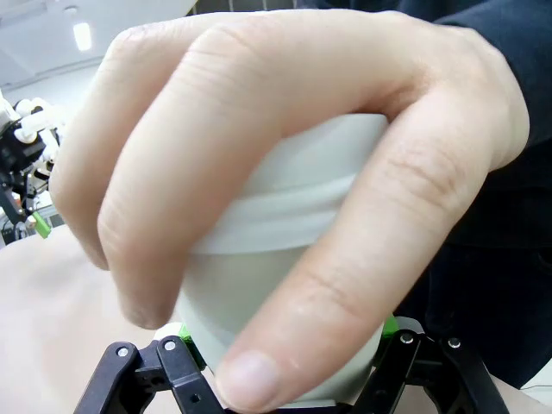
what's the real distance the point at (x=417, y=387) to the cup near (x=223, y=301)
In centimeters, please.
18.6cm

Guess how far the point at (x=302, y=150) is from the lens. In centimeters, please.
The point at (x=302, y=150) sits about 6.9cm away.

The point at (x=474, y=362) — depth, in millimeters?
It's 80mm away.

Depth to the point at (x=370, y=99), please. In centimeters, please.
It's about 6.9cm away.

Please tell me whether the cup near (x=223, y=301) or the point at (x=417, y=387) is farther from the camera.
The more distant is the point at (x=417, y=387).

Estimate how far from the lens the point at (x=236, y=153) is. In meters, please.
About 0.059m.

